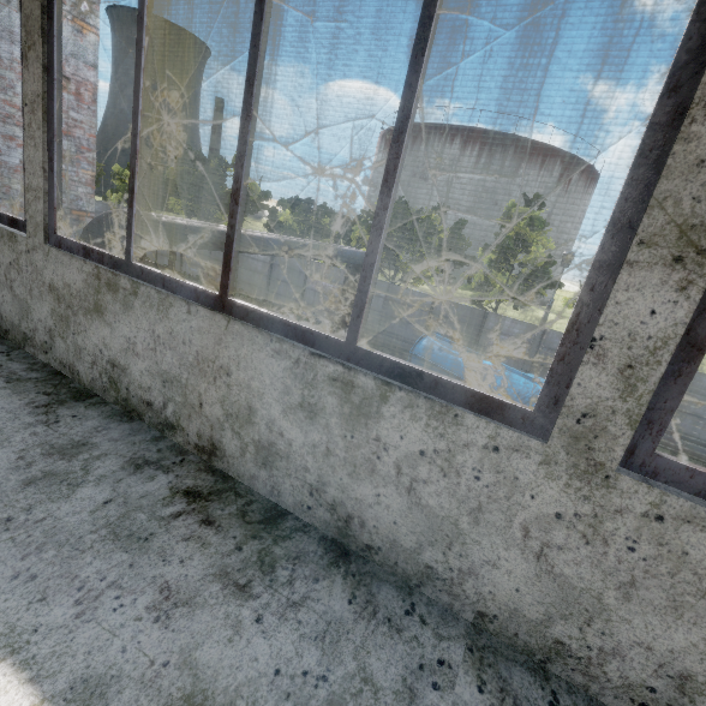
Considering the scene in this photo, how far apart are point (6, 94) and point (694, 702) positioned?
35.3 ft

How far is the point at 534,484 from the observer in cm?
129

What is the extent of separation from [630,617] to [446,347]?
14252 millimetres

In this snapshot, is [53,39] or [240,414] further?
[53,39]

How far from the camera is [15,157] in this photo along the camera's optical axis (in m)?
7.26

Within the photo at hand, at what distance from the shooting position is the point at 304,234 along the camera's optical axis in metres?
33.3

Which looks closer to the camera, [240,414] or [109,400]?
[240,414]

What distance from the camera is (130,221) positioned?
2.06m

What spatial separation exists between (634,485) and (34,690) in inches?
69.4

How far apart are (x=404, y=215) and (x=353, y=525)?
2347 centimetres

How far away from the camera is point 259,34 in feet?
5.01

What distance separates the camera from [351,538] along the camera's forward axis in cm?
169

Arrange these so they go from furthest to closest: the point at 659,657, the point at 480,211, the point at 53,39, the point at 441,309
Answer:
the point at 480,211 → the point at 441,309 → the point at 53,39 → the point at 659,657

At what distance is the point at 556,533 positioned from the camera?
1284 mm

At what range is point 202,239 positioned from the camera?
880 centimetres

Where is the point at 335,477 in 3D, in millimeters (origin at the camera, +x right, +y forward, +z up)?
(-75, 1676, -541)

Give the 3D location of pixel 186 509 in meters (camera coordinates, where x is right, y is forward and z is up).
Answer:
(-0.73, 1.71, -0.69)

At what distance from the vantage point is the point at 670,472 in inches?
44.4

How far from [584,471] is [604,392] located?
0.27 metres

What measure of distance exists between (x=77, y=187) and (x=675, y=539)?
10.7 m

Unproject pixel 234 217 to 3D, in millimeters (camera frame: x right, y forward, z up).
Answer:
(-530, 1734, 607)

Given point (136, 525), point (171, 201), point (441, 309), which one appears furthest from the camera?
point (171, 201)
